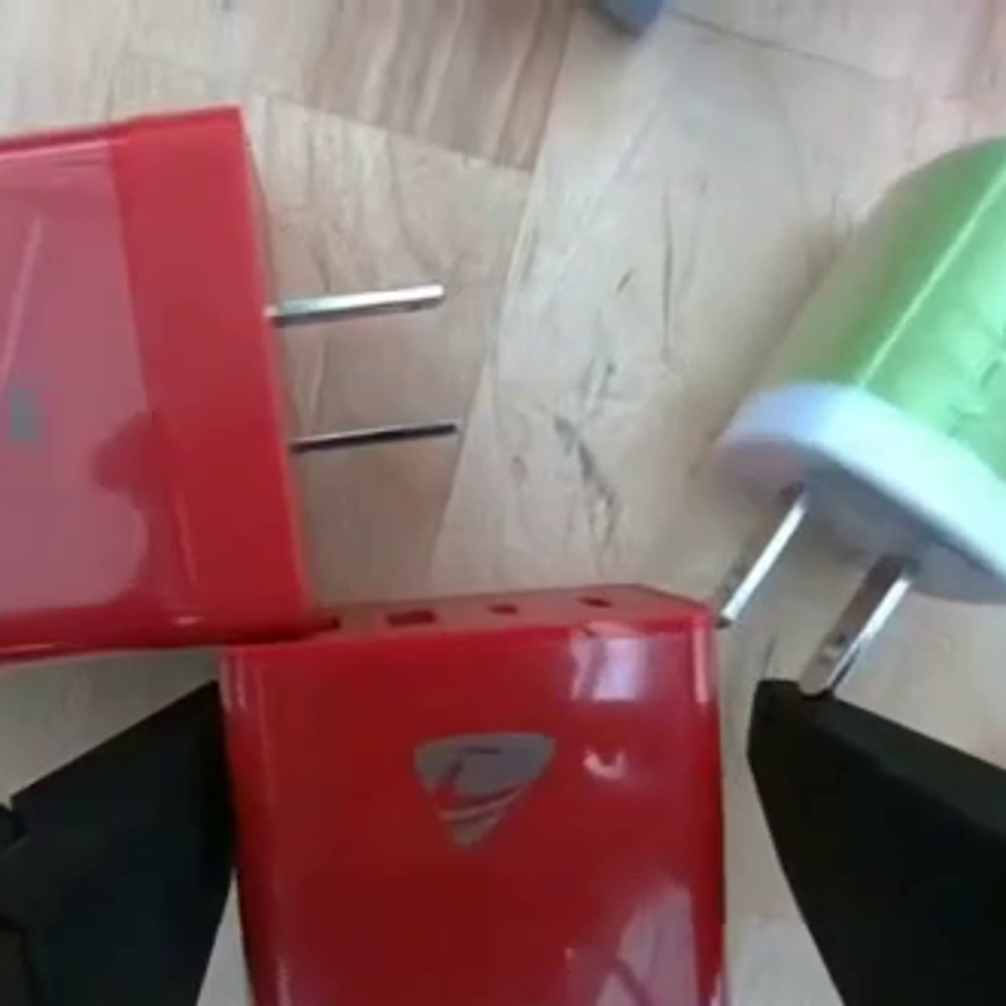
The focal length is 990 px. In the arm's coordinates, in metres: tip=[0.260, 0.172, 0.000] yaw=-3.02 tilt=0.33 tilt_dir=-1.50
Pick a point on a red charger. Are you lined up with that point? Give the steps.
Red charger: pixel (472, 837)
Where the gripper would land: (496, 717)
Offset right in the image ≈ -0.005 m
Offset up in the image ≈ -0.005 m
Image right, in the arm's axes = (cos(yaw), sin(yaw)) = (cos(-3.02), sin(-3.02)) = (-0.993, -0.121)
Image up, in the arm's axes = (-sin(yaw), cos(yaw)) = (0.121, -0.993)
Move = offset right · image right + offset up · image up = -0.005 · (-0.993, -0.121) + (-0.005) · (0.121, -0.993) = (0.004, 0.006) m
New position = tip + move = (0.260, 0.172) + (0.004, 0.006) = (0.264, 0.178) m
Length of the move = √(0.004² + 0.006²) = 0.007 m
Lined up (within 0.02 m)? 0.007 < 0.02, so yes
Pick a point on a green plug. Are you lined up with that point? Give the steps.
Green plug: pixel (977, 335)
Where the gripper would land: (496, 717)
Offset right in the image ≈ 0.041 m
Offset up in the image ≈ 0.039 m
Image right, in the arm's axes = (cos(yaw), sin(yaw)) = (cos(-3.02), sin(-3.02)) = (-0.993, -0.121)
Image up, in the arm's axes = (-sin(yaw), cos(yaw)) = (0.121, -0.993)
Move = offset right · image right + offset up · image up = 0.041 · (-0.993, -0.121) + 0.039 · (0.121, -0.993) = (-0.036, -0.044) m
New position = tip + move = (0.260, 0.172) + (-0.036, -0.044) = (0.224, 0.128) m
Length of the move = √((-0.036)² + (-0.044)²) = 0.057 m
Lined up (within 0.02 m)? 0.057 ≥ 0.02, so no
